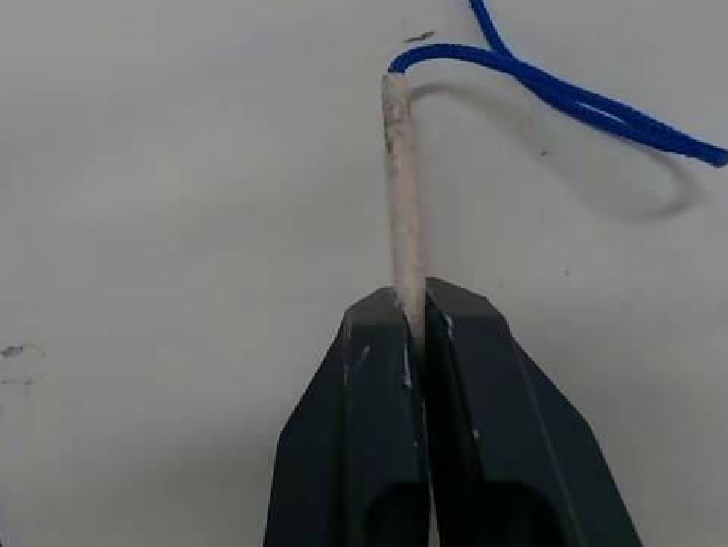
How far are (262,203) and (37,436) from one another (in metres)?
0.06

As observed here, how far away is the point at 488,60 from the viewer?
0.12 meters

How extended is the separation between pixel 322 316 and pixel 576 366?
0.143 feet

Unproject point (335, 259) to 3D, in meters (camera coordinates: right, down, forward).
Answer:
(-0.005, -0.003, 0.107)

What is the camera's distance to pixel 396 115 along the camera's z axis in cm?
11.2

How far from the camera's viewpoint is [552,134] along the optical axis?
0.11 m

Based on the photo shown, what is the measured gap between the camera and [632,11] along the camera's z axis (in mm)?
119

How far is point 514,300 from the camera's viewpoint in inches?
4.07

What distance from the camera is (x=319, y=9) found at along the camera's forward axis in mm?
124

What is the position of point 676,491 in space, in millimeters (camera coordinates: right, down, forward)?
(49, 34, 93)

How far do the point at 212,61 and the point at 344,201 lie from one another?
0.04 metres

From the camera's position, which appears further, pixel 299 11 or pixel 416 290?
pixel 299 11

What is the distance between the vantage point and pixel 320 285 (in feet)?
0.35

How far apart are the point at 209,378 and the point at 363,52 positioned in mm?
70

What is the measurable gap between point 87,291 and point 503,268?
0.08m

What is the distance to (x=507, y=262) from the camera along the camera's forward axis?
106mm

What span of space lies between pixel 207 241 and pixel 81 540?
0.180 feet

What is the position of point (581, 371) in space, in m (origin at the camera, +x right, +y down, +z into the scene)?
(0.036, 0.016, 0.099)

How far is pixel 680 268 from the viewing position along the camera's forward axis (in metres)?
0.10
